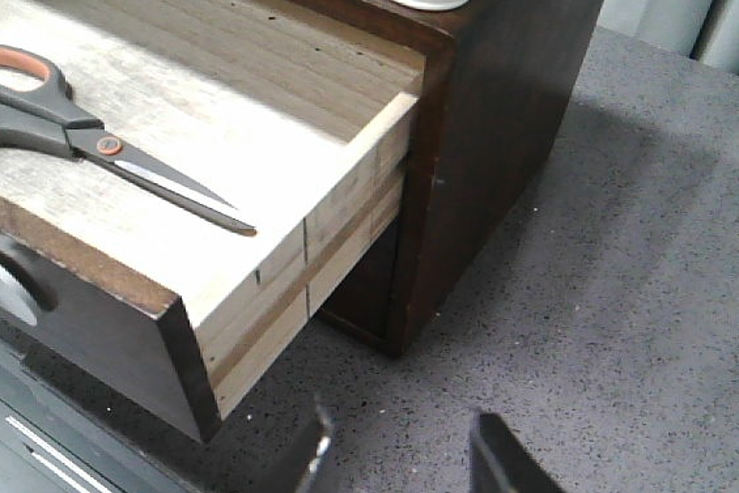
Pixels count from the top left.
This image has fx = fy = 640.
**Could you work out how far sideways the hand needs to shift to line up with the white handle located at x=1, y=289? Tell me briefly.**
About 119 mm left, I think.

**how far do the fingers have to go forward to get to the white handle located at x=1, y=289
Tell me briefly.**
Close to 83 mm.

